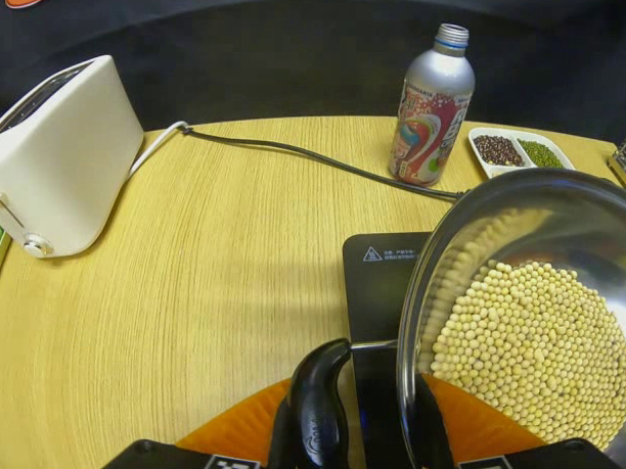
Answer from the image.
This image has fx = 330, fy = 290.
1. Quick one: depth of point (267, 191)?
0.33 m
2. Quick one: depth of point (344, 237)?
0.29 m
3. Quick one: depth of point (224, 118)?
0.48 m
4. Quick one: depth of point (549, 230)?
0.17 m
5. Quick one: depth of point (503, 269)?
0.18 m
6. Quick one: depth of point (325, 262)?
0.27 m
